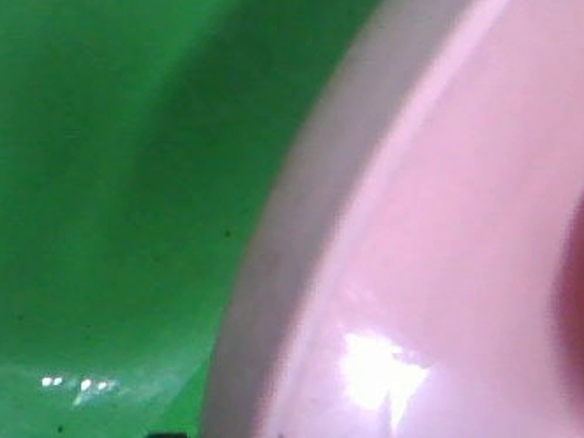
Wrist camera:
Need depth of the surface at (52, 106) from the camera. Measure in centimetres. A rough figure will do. 19 centimetres
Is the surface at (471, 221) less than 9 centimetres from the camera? no
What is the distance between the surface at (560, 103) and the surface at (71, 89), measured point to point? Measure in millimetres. 106 millimetres
